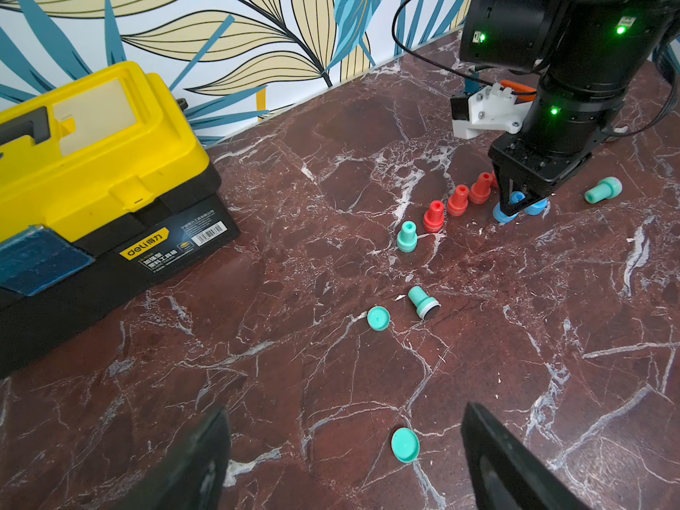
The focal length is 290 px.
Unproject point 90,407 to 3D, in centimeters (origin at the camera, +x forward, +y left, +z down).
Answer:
(33.3, 28.3, 16.2)

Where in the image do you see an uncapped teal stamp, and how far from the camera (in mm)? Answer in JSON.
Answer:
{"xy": [423, 301], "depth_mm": 327}

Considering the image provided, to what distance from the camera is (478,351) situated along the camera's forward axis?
31.4 cm

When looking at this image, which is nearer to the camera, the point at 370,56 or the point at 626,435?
the point at 626,435

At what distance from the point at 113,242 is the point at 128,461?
8.40 inches

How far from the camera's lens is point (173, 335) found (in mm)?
362

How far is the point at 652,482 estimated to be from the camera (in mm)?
247

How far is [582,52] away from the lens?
0.658 ft

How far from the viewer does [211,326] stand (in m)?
0.36

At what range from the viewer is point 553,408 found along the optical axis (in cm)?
28.1

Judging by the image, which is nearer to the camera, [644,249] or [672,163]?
[644,249]

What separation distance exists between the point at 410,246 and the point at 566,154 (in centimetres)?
17.8

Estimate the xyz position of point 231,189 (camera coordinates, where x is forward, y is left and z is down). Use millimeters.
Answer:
(469, 176, -100)

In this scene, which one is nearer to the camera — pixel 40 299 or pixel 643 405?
pixel 643 405

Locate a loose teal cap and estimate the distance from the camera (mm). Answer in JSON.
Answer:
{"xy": [404, 446], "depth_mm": 278}

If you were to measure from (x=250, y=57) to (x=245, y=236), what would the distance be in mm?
304

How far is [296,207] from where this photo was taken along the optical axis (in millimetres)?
437

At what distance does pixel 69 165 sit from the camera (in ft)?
0.83

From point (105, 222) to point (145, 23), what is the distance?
0.30 meters
